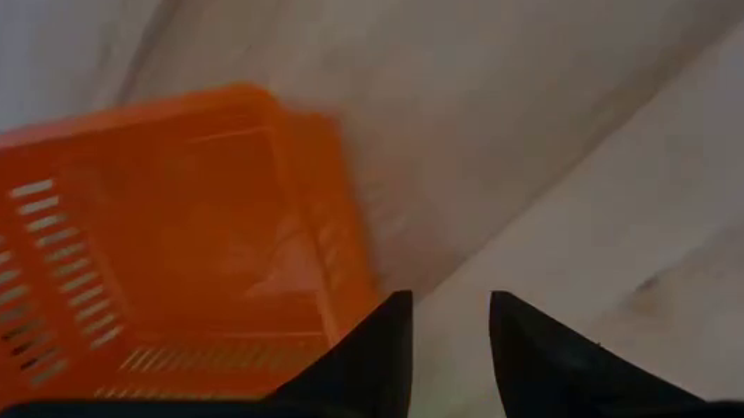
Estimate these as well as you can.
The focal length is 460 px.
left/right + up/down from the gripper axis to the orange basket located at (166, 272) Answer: Left 123 millimeters, down 31 millimeters
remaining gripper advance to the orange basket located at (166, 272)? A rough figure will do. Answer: 91 millimeters
